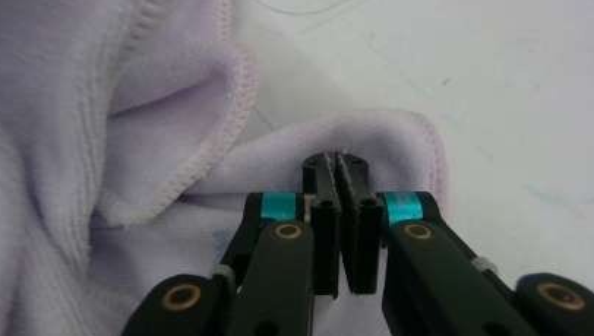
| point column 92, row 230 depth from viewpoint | 9.4 centimeters |
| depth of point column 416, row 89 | 13.1 centimeters |
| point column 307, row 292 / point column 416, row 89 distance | 10.7 centimeters |
